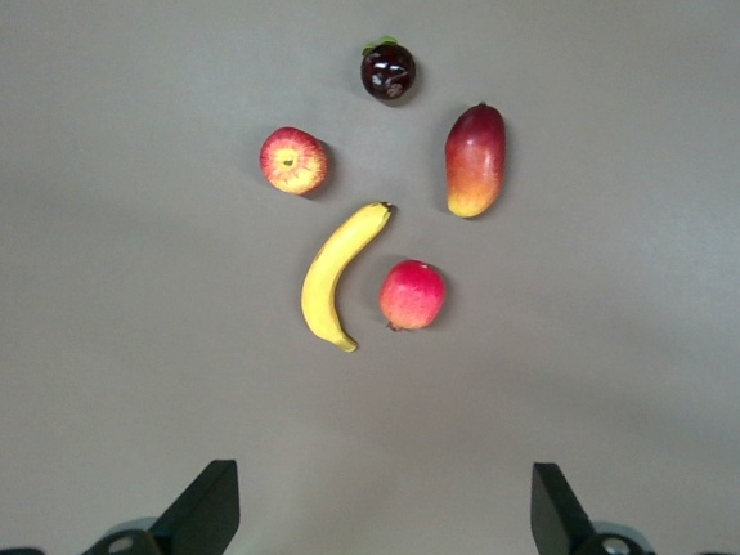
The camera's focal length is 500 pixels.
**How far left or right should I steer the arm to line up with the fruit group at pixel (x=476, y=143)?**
7.4 cm right

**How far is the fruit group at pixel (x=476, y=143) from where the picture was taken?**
53.0 cm

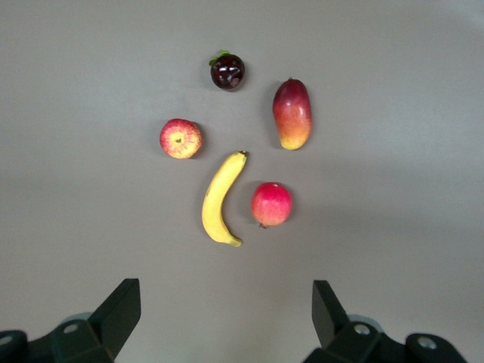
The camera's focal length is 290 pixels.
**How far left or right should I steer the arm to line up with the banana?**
2.8 cm left

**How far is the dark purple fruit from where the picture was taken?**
50.0 cm

